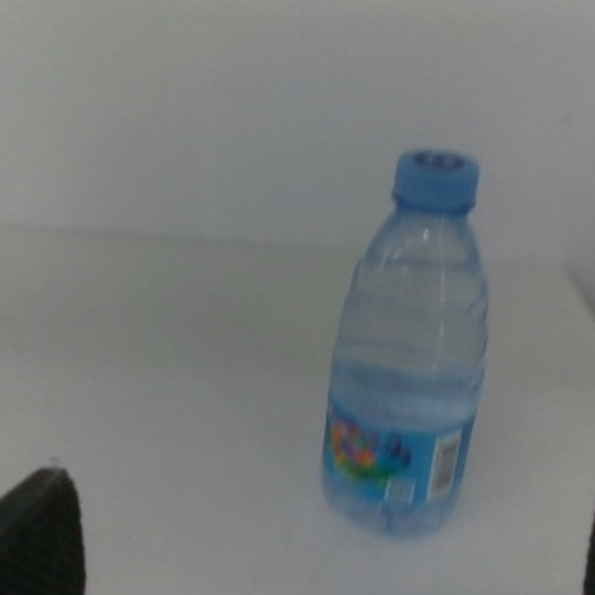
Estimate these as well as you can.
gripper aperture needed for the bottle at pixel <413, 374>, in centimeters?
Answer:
6.1 cm
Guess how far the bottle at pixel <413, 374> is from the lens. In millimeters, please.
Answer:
335 mm
